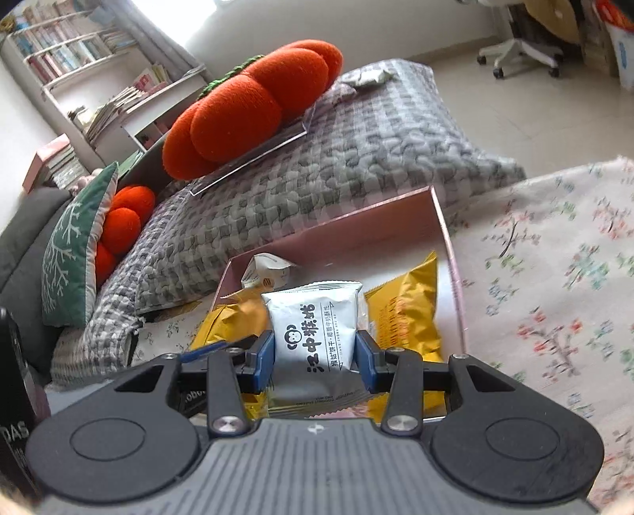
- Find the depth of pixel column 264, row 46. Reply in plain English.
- That's 1570 mm.
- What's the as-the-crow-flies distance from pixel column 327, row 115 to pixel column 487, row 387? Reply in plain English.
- approx 482 mm
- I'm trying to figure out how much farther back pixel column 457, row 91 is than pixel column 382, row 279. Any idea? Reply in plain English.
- My estimate is 873 mm.
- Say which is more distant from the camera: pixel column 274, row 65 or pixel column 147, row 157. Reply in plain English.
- Pixel column 147, row 157 is more distant.
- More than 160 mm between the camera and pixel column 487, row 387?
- no
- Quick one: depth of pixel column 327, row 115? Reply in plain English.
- It's about 451 mm away.
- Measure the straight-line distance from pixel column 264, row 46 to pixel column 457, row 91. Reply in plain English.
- That's roughly 1304 mm.
